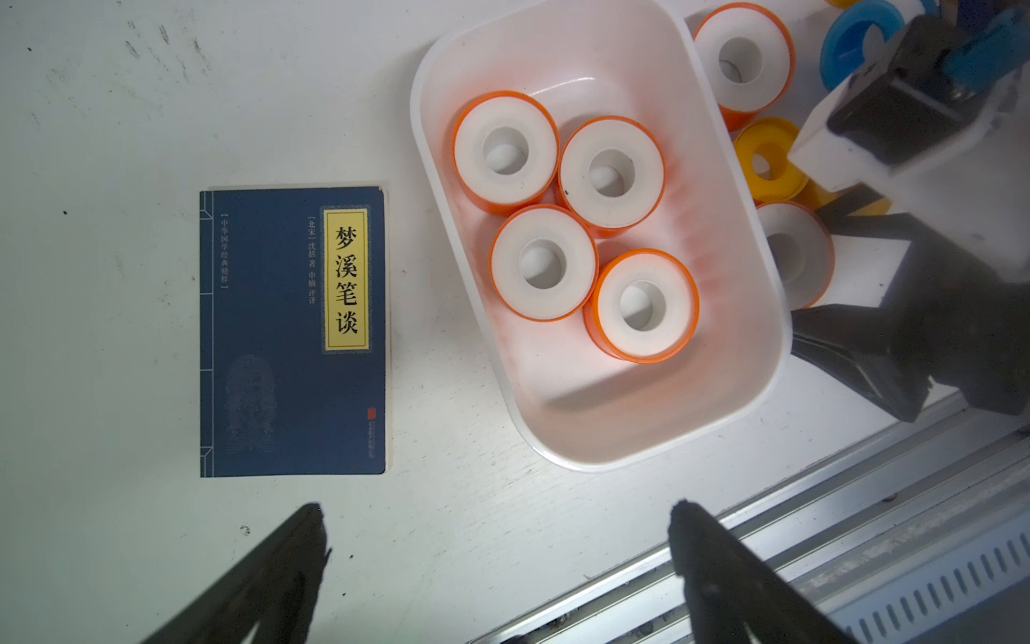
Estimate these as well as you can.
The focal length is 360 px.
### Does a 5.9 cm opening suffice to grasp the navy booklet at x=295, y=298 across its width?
no

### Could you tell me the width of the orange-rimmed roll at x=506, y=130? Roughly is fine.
7 cm

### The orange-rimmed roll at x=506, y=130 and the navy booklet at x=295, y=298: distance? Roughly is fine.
18 cm

